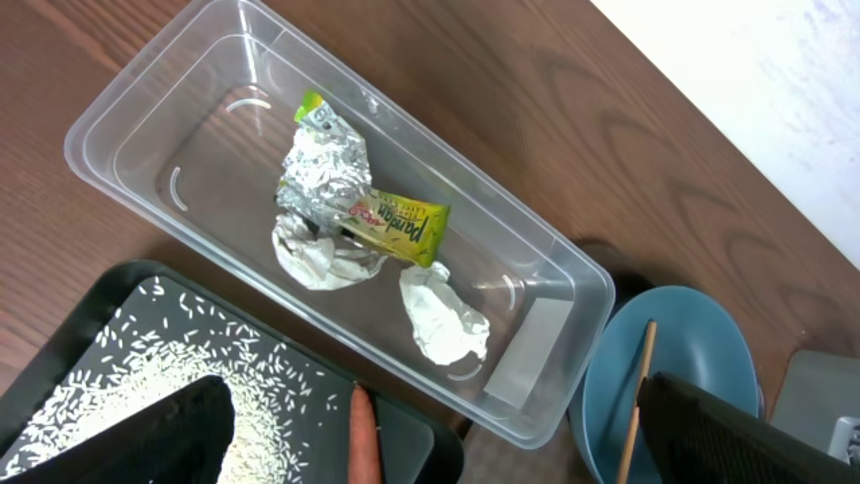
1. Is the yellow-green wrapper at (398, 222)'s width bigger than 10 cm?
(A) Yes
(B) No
(B)
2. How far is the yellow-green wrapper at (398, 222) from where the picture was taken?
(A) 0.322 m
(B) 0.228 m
(A)
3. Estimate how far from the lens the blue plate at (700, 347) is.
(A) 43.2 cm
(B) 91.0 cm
(A)
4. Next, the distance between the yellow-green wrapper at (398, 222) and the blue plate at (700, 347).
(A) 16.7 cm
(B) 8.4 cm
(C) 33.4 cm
(C)
